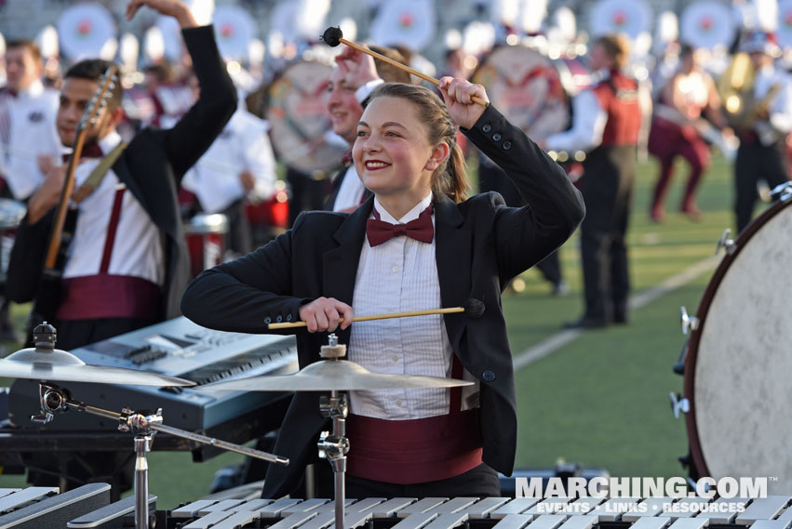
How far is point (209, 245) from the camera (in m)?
16.141
